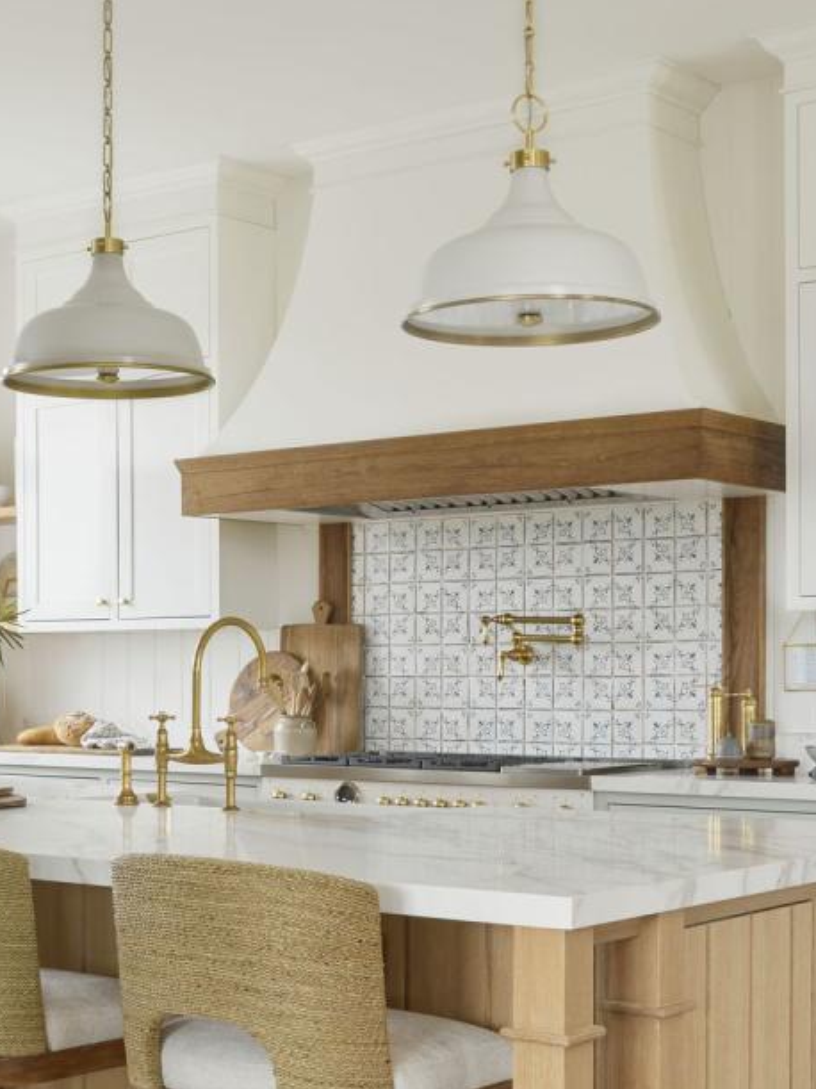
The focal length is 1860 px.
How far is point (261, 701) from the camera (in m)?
6.324
